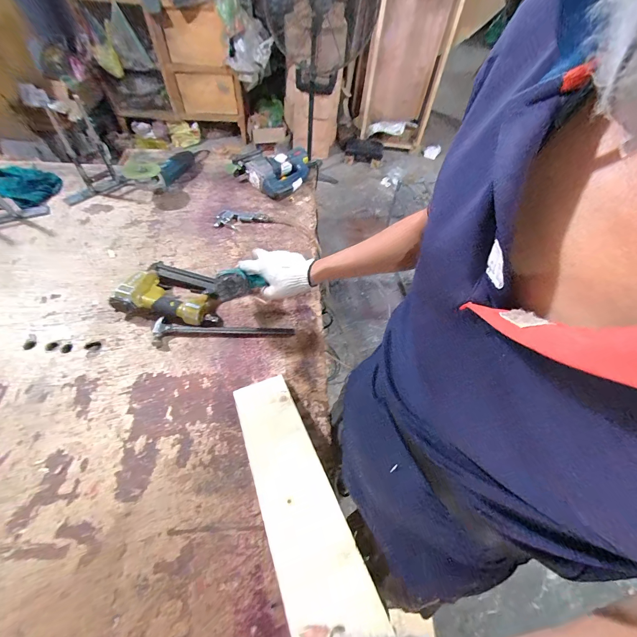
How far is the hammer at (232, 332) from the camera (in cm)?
66.9
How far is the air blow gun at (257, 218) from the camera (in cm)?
90.5
